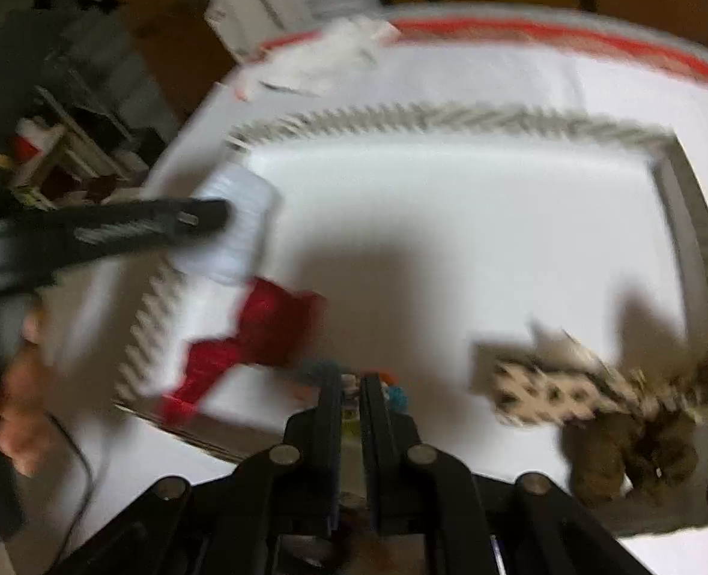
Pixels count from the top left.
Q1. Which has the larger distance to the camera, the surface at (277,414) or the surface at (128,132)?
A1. The surface at (128,132)

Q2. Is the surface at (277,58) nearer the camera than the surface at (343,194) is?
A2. No

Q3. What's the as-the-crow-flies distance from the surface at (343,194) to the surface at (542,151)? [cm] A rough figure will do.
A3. 14 cm

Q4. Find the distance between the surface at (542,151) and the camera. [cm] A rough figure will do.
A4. 21 cm

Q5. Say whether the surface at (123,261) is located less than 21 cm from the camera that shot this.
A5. No

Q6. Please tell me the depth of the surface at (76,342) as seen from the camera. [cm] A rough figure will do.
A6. 27 cm

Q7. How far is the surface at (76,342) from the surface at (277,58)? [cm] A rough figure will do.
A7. 38 cm

